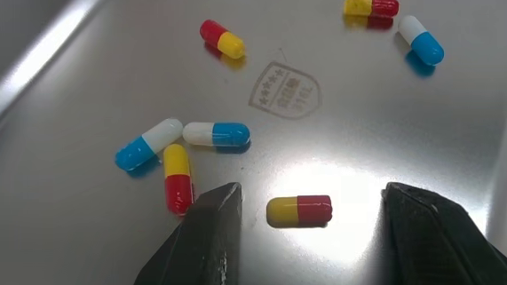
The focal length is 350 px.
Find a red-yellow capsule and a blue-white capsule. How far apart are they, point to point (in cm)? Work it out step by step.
Red-yellow capsule: at (293, 211), depth ≈ 10.0 cm
Blue-white capsule: at (419, 38), depth ≈ 11.9 cm
Offset in the image plane ≈ 7.1 cm
Depth offset = 11.9 − 10.0 = 1.9 cm
Distance = √(offset in the image plane² + depth offset²) = √(7.1² + 1.9²) = 7.3 cm
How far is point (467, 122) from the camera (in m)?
0.113
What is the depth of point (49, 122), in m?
0.116
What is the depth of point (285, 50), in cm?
12.7
